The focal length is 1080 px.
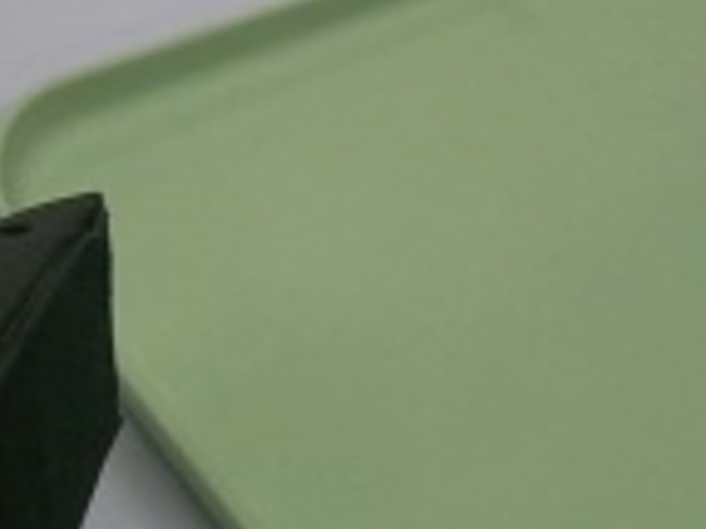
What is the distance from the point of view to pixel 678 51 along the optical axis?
0.347 meters

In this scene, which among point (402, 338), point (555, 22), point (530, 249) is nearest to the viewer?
point (402, 338)

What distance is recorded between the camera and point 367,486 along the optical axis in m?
0.214

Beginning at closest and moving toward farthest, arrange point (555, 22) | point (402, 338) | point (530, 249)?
1. point (402, 338)
2. point (530, 249)
3. point (555, 22)

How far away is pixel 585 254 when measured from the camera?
0.901 ft

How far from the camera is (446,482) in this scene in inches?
8.68

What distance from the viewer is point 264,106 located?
0.896 ft

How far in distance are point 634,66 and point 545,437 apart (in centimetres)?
14.7

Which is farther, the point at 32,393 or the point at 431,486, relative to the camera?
the point at 431,486

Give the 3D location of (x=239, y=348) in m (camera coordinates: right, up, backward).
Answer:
(-0.024, -0.018, -0.225)

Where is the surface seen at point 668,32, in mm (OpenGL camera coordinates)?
(103, 76, -353)

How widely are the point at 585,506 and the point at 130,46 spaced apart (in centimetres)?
16.2

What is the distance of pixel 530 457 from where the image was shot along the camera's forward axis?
0.231 meters

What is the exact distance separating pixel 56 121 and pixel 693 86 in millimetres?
199

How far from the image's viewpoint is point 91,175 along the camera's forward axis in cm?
24.2

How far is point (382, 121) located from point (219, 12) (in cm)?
5.8

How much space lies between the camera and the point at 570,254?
10.75 inches

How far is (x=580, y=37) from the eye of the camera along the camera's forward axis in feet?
1.100

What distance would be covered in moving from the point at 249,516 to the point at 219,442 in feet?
0.063

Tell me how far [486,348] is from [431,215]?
4.0 centimetres

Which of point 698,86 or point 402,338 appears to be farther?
point 698,86

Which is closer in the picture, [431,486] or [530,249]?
[431,486]

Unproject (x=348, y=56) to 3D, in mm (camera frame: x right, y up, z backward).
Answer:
(-2, 57, -295)
